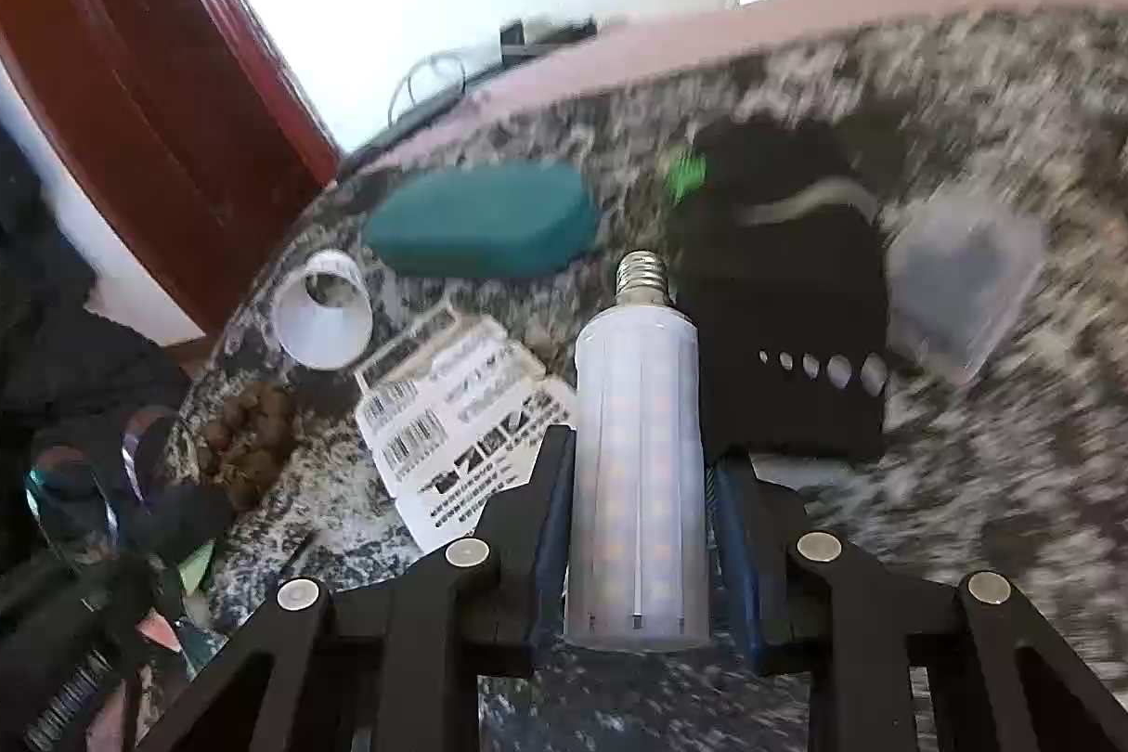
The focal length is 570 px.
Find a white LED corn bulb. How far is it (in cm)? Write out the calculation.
Pixel: (638, 458)
Edges: (576, 451), (702, 451)
Apparent size = 702 − 576 = 126 px
True size ≈ 2.4 cm
Depth = focal length × true size ÷ apparent size = 570 × 2.4 ÷ 126 = 10.9 cm
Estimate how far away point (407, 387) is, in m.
0.231
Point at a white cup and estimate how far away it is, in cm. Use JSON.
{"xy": [324, 309], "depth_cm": 30.0}
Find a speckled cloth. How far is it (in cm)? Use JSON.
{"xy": [1072, 504], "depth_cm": 12.3}
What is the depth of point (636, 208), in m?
0.291
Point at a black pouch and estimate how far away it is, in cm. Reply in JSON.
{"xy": [784, 337], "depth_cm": 11.9}
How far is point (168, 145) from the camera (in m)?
1.099
